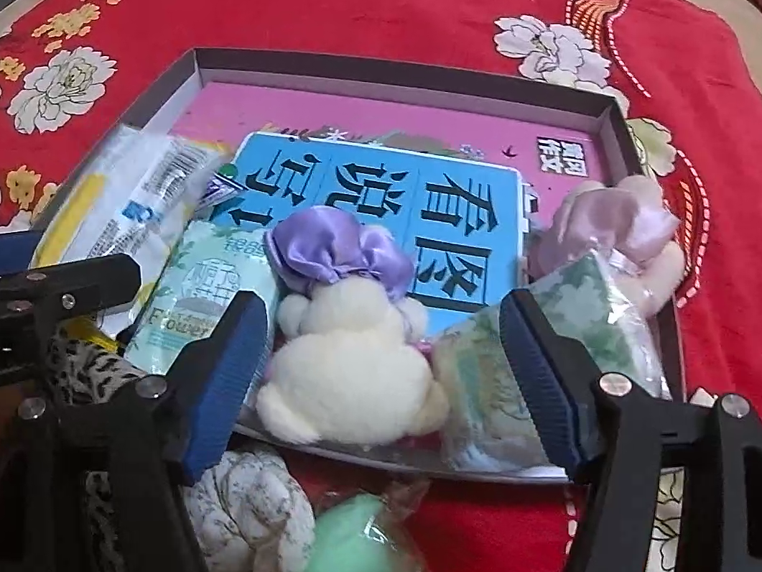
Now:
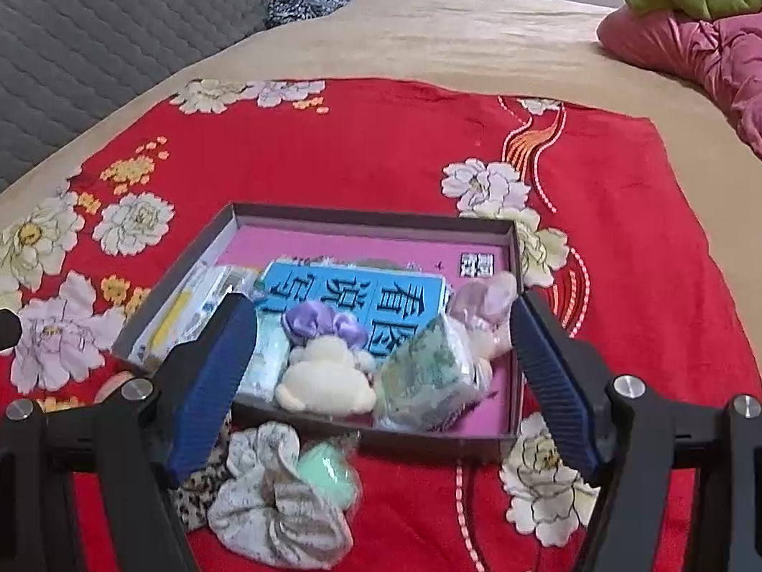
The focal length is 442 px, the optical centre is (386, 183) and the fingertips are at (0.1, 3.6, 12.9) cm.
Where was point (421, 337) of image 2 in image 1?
[551, 296]
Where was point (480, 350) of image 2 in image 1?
[639, 314]
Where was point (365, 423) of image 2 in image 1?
[429, 456]
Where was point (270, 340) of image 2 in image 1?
[242, 277]
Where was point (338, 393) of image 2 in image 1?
[379, 400]
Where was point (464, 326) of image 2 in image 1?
[612, 272]
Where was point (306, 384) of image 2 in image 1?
[318, 385]
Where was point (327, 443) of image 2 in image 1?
[366, 501]
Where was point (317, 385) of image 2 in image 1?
[340, 387]
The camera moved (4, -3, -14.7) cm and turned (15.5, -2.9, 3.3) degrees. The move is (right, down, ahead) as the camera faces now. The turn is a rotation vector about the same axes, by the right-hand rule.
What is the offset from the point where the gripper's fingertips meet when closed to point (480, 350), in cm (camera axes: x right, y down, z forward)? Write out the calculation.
Same point in image 1: (639, 314)
Lens distortion: too large to triangulate
Depth ~ 26.8 cm
Right of the camera ~ 6.1 cm
Down from the camera ~ 10.8 cm
Offset = (right, down, depth) - fingertips = (6.1, 10.8, 26.8) - (0.1, 3.6, 12.9) = (6.0, 7.2, 13.9) cm
Between the fingers? no
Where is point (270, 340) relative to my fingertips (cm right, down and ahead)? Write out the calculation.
Same point in image 1: (242, 277)
Lens distortion: too large to triangulate
Depth ~ 29.7 cm
Right of the camera ~ -8.4 cm
Down from the camera ~ 11.3 cm
Offset = (right, down, depth) - fingertips = (-8.4, 11.3, 29.7) - (0.1, 3.6, 12.9) = (-8.5, 7.7, 16.8) cm
Between the fingers? no
